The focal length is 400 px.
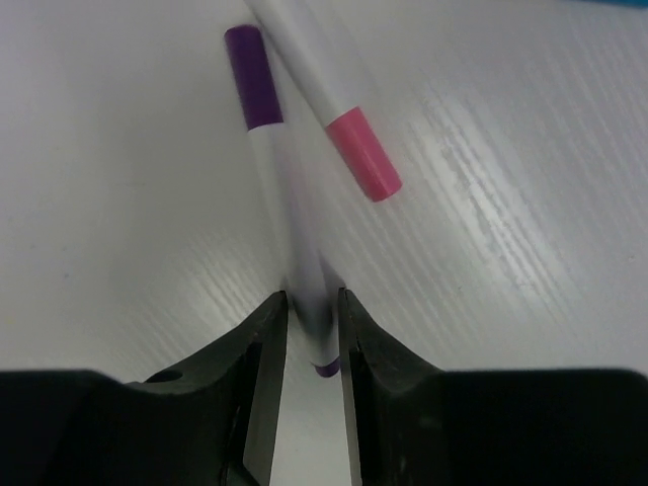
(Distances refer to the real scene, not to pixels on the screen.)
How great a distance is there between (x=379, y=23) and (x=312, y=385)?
0.131 m

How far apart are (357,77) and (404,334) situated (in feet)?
0.304

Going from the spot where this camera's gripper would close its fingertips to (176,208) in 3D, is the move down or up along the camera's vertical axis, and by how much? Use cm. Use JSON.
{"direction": "up", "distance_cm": 3.3}

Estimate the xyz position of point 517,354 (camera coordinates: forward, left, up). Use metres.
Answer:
(0.151, -0.073, -0.041)

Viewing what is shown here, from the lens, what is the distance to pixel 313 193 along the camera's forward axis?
138mm

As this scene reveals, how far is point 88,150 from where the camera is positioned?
13.9 centimetres

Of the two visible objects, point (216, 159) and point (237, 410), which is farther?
point (216, 159)

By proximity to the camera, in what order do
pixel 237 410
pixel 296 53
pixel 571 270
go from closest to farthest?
pixel 237 410, pixel 296 53, pixel 571 270

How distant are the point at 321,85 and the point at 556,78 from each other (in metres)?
0.074

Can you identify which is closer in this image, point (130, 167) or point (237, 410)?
point (237, 410)

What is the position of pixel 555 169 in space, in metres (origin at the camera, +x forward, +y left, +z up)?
(0.133, -0.077, 0.026)

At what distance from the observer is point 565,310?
5.72 inches

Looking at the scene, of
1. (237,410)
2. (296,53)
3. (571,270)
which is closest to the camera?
(237,410)

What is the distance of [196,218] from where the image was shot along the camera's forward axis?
0.144m

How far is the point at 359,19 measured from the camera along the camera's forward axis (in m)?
0.124

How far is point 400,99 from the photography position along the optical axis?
5.09 inches

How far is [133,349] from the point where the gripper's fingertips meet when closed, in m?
0.076

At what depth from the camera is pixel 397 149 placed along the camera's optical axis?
133mm

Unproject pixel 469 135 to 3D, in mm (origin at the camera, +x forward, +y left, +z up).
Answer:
(131, -47, 36)

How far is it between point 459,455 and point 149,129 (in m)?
0.139

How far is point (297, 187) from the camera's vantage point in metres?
0.134

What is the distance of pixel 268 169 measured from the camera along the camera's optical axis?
0.132 m

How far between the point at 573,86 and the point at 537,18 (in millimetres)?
24

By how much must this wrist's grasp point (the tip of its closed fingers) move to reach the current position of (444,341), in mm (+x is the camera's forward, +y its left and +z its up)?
(2, -50, -17)

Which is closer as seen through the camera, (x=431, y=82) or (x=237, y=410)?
(x=237, y=410)

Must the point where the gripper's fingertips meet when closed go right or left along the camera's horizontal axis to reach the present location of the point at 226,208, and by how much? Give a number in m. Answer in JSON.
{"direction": "left", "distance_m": 0.030}
